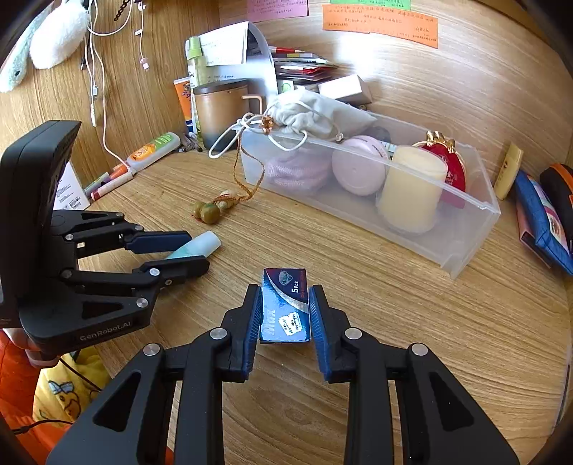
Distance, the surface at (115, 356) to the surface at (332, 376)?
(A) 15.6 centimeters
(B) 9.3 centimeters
(A) 15.6 centimeters
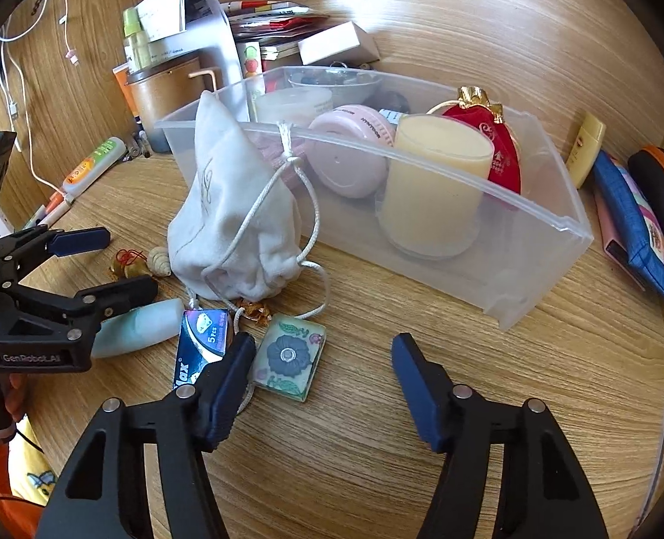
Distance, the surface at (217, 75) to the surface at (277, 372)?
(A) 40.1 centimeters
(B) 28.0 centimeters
(B) 28.0 centimeters
